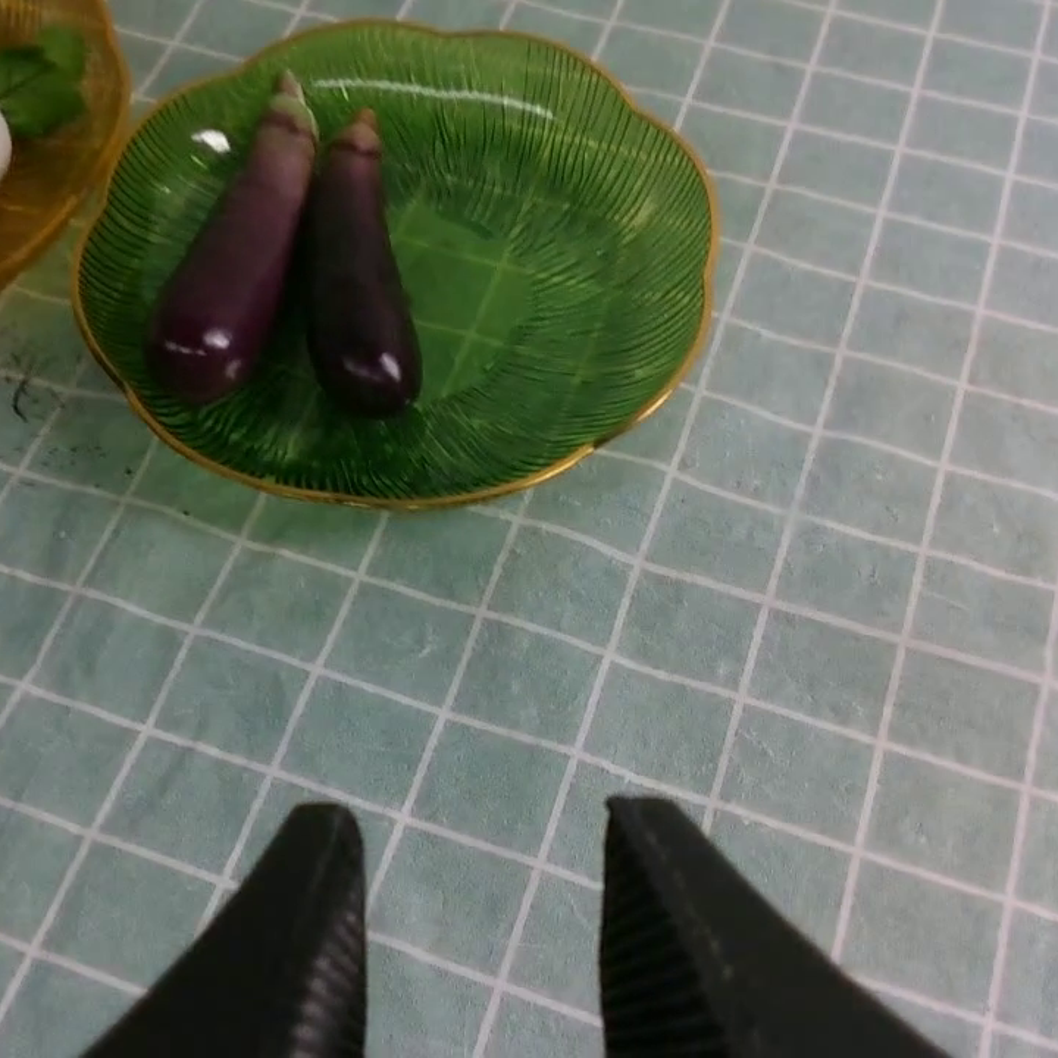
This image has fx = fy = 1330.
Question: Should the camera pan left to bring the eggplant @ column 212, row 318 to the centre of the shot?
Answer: Yes.

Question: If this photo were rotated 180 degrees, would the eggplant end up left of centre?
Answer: No.

